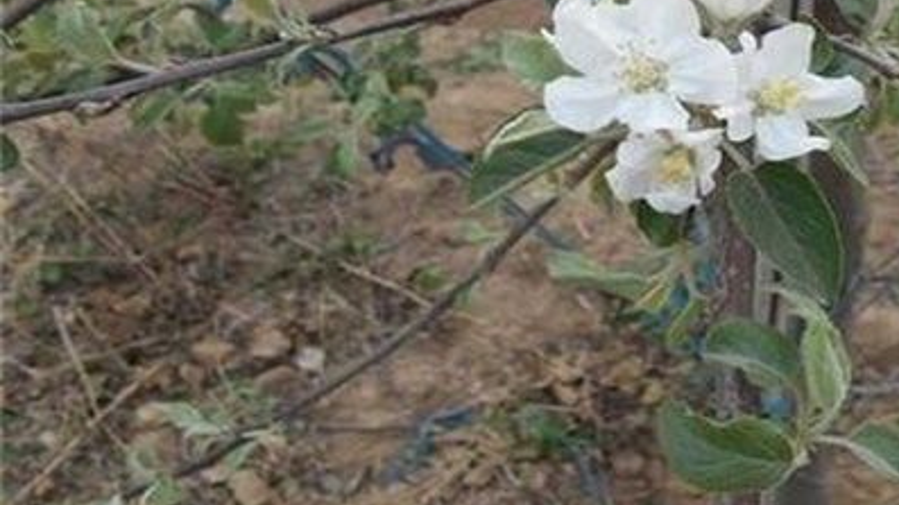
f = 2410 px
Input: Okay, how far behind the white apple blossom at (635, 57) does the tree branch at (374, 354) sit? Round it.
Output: 28 centimetres
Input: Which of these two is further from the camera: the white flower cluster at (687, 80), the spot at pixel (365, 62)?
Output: the spot at pixel (365, 62)
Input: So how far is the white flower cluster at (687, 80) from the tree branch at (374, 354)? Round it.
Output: 33 centimetres
